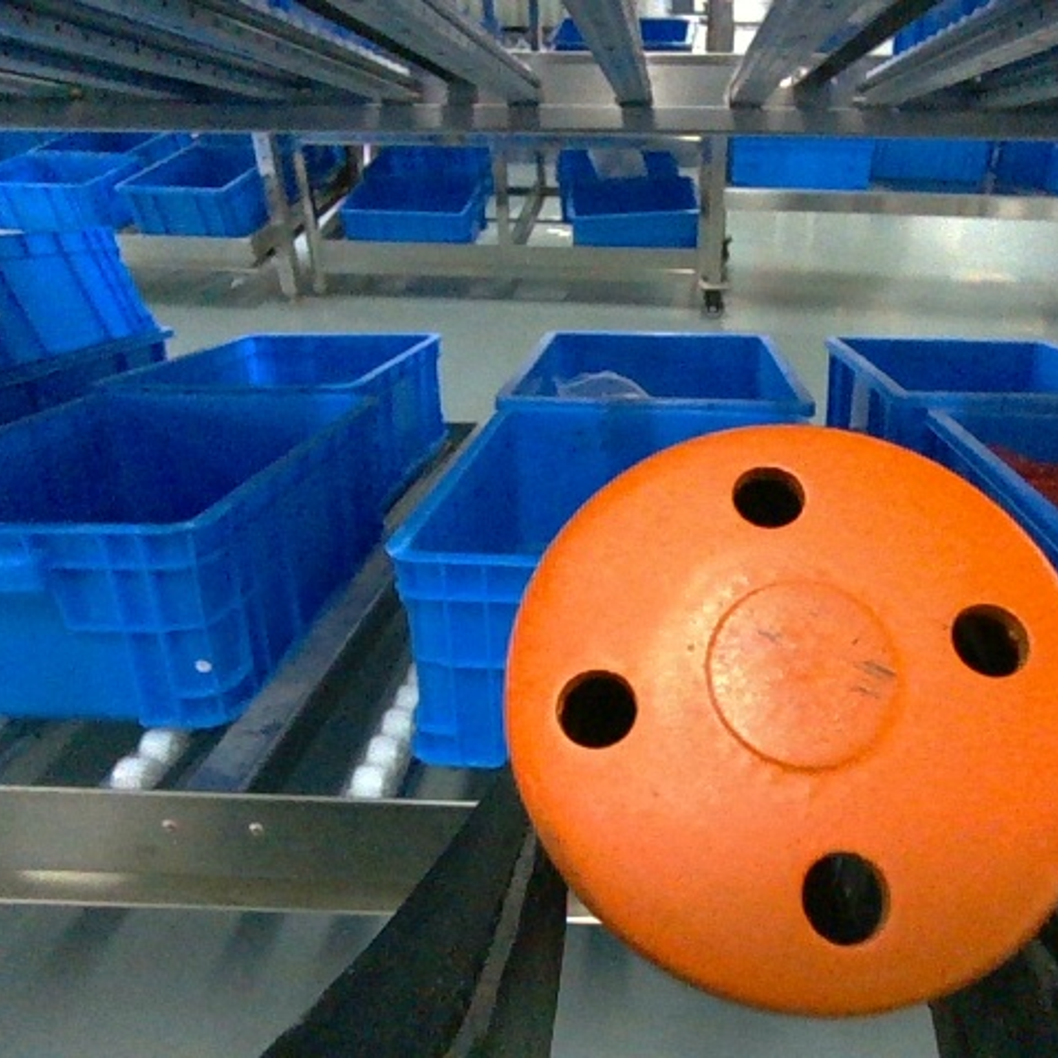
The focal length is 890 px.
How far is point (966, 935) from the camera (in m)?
0.07
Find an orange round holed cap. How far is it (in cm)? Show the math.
Pixel: (805, 715)
Endpoints: (806, 426), (806, 1012)
Span in the image = 1012 − 426 = 586 px
Actual span ≈ 4.6 cm
Depth = focal length × actual span ÷ span in the image = 890 × 4.6 ÷ 586 = 7.0 cm
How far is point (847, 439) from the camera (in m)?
0.07
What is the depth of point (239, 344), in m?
1.31
